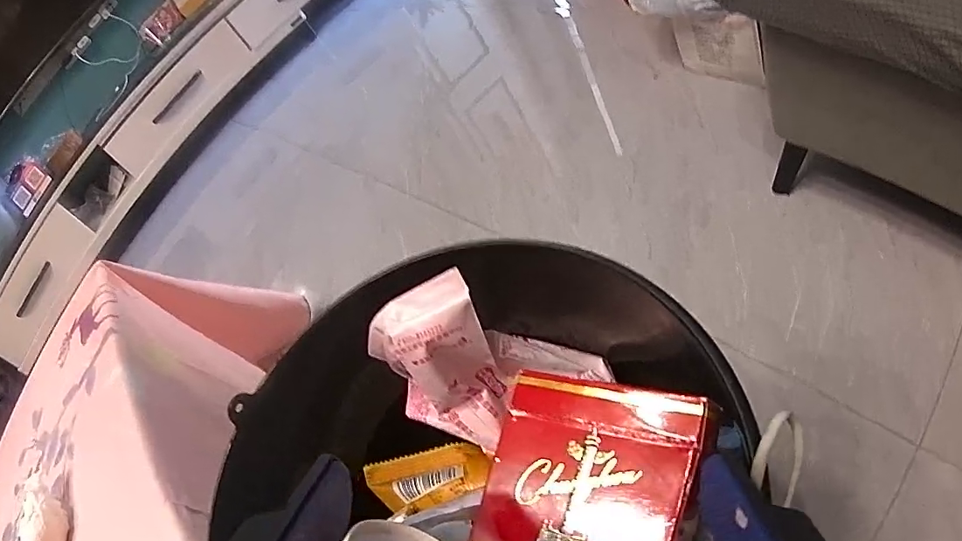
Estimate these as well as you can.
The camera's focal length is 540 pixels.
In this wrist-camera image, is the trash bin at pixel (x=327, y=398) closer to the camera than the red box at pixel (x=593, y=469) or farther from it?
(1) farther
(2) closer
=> 1
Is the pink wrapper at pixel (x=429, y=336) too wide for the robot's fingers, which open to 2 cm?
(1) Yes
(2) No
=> 1
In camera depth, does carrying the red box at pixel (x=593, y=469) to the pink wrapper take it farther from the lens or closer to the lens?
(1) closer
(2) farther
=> 2
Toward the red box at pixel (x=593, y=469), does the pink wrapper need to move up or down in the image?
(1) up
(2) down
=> 2
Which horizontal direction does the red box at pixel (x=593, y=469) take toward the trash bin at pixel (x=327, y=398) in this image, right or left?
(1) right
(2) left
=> 2
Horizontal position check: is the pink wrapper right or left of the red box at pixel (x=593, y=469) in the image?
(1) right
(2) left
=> 2
